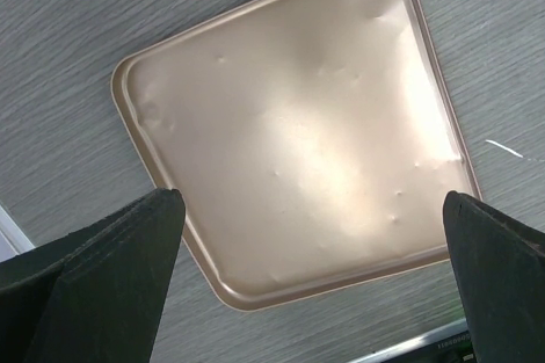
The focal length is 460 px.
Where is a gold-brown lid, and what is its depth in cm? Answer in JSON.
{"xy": [292, 129], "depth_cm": 27.6}
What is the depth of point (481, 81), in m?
0.26
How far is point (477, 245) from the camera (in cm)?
11.9
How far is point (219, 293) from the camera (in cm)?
31.5
